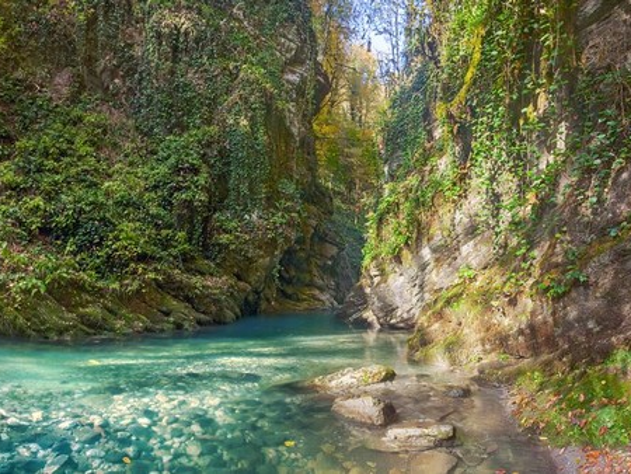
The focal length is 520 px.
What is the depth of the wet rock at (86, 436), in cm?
571.1
